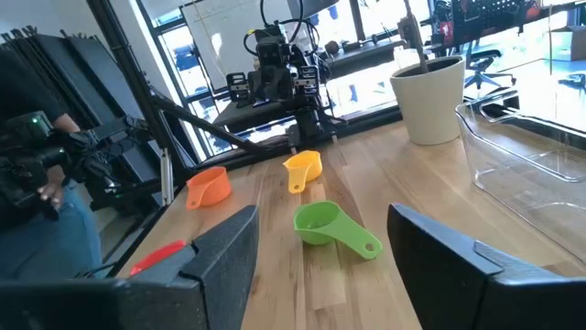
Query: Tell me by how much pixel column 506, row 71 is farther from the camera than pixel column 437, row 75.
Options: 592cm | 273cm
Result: 273cm
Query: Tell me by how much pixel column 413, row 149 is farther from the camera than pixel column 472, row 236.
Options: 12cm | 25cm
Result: 25cm
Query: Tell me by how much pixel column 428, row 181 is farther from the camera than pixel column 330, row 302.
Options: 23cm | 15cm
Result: 15cm
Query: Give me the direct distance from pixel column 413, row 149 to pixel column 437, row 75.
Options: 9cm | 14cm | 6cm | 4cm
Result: 14cm
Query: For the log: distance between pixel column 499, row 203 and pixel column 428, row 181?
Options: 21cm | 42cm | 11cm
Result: 11cm
